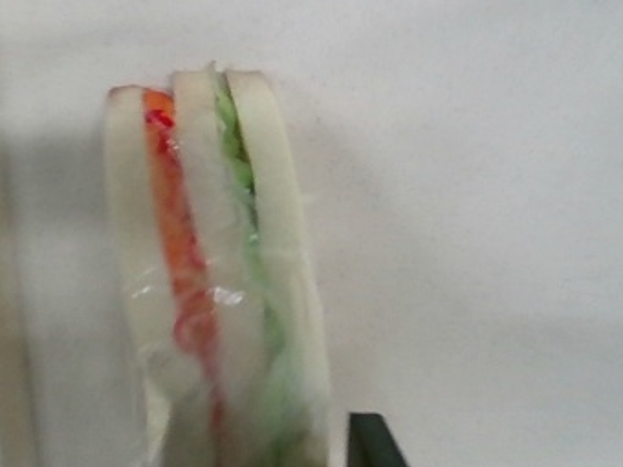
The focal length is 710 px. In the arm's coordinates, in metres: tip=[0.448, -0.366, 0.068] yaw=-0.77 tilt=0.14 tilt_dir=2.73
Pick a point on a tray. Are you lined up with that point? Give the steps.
Tray: pixel (521, 43)
Spot straight below the gripper: (157, 427)
Error right in the image ≈ 0.095 m
Error up in the image ≈ 0.086 m
Image right, in the arm's axes = (cos(yaw), sin(yaw)) = (cos(-0.77), sin(-0.77)) = (0.718, -0.696)
Image up, in the arm's axes = (-sin(yaw), cos(yaw)) = (0.696, 0.718)
Move = error right * image right + error up * image up = 0.095 * (0.718, -0.696) + 0.086 * (0.696, 0.718) = (0.128, -0.004) m
New position = tip + move = (0.448, -0.366) + (0.128, -0.004) = (0.576, -0.370) m
Length of the move = sqrt(0.128^2 + (-0.004)^2) = 0.128 m
Lined up (within 0.02 m)? 0.128 >= 0.02, so no
